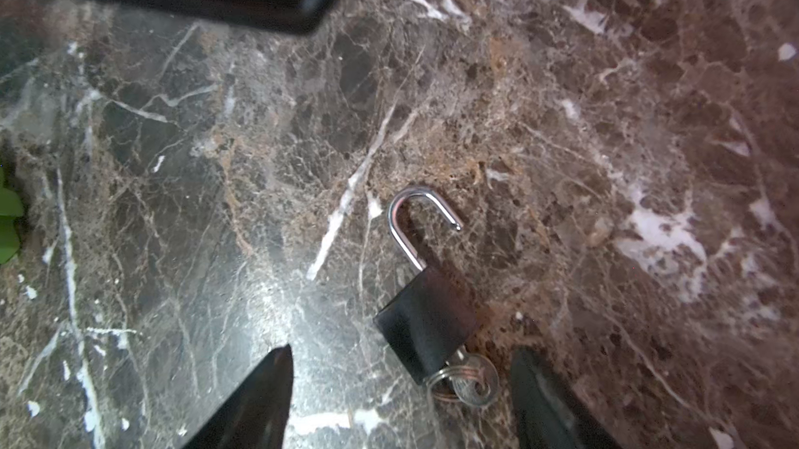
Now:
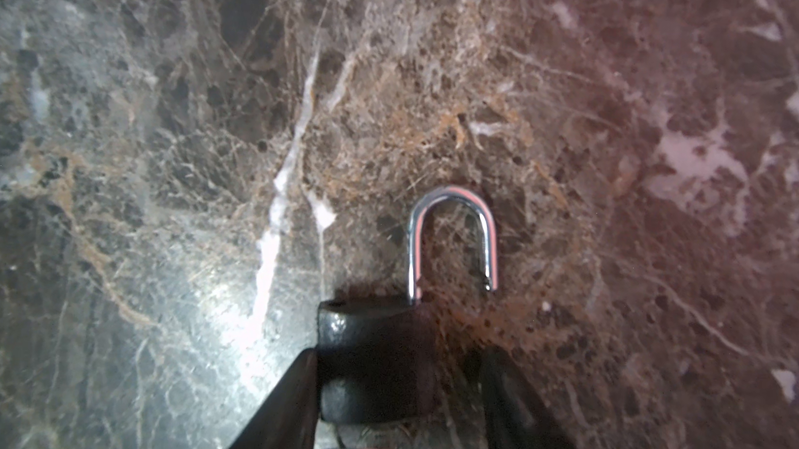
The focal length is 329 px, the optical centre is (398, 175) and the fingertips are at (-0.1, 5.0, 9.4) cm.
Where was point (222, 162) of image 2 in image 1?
[320, 160]
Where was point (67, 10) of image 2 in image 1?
[257, 56]
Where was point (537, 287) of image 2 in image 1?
[514, 299]
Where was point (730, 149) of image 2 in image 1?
[693, 232]
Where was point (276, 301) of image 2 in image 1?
[330, 259]
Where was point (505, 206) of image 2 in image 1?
[501, 233]
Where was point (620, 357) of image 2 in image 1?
[573, 374]
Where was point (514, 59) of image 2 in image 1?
[527, 132]
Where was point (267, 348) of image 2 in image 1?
[316, 288]
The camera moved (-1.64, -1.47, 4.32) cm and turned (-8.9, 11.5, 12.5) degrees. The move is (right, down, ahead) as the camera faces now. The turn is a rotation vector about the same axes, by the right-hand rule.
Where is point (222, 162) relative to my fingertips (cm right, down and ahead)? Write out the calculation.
Same point in image 1: (320, 160)
Lens distortion: small
Without the rotation = (320, 160) rotated by (8.9, -11.5, -12.5) degrees = (237, 132)
Shift in y = 132 - 162 = -30 px
Pixels from centre = 132 - 175 = -43 px
Depth = (focal length * move down - pixels from centre * move ahead) / shift = (329 * (-1.47) - (-43) * 4.32) / (-30) = (-483.63 - (-185.76)) / (-30) = -297.87 / (-30) = 9.9 cm
Right of the camera = (x - centre x) * depth / focal length = (222 - 398) * 9.9 / 329 = -5.3 cm
Down from the camera = (y - centre y) * depth / focal length = (162 - 175) * 9.9 / 329 = -0.4 cm
Offset = (right, down, depth) - fingertips = (-5.3, -0.4, 9.9) - (-0.1, 5.0, 9.4) = (-5.2, -5.4, 0.5) cm
Between the fingers? no
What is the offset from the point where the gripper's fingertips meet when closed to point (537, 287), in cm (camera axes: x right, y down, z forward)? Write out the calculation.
Same point in image 1: (514, 299)
Lens distortion: small
Without the rotation = (514, 299) rotated by (8.9, -11.5, -12.5) degrees = (457, 221)
Shift in x = 457 - 537 = -80 px
Pixels from centre = 457 - 398 = 59 px
Depth = (focal length * move right - pixels from centre * move ahead) / shift = (329 * (-1.64) - 59 * 4.32) / (-80) = (-539.56 - 254.88) / (-80) = -794.44 / (-80) = 9.9 cm
Right of the camera: about 4.2 cm
Down from the camera: about 3.2 cm
Offset = (right, down, depth) - fingertips = (4.2, 3.2, 9.9) - (-0.1, 5.0, 9.4) = (4.3, -1.8, 0.5) cm
Between the fingers? maybe
